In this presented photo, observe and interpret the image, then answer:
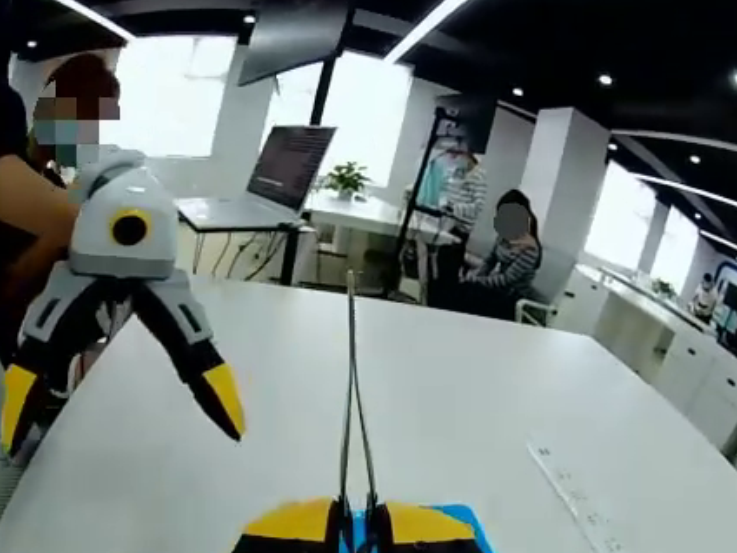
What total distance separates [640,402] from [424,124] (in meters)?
4.325

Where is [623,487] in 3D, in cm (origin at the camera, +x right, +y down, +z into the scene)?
(36.1, 27.4, 35.5)

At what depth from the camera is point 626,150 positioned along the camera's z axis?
402.1 cm

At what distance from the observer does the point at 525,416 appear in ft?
1.611

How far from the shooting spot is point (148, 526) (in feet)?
0.654

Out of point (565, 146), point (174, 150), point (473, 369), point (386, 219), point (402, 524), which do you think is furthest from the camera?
point (174, 150)

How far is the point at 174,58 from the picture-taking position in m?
3.596

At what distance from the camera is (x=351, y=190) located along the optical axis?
321.0cm

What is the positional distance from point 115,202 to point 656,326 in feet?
11.549

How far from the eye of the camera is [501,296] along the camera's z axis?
207.9 centimetres

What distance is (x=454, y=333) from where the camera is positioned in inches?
29.36

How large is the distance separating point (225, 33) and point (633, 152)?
18.003 ft

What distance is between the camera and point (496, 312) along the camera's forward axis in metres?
2.098

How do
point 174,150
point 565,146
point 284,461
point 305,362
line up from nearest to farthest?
point 284,461, point 305,362, point 565,146, point 174,150

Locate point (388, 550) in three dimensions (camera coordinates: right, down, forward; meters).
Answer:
(0.005, 0.065, 0.070)

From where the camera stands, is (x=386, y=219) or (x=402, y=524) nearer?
(x=402, y=524)

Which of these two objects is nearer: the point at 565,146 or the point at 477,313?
the point at 477,313

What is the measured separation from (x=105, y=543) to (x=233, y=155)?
455.7 cm

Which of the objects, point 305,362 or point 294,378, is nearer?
point 294,378

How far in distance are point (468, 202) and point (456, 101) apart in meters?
0.628

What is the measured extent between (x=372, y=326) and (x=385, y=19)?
375.8 cm

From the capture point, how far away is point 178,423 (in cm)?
32.3

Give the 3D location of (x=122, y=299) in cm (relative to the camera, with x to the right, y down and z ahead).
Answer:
(-16.9, 1.0, 21.3)
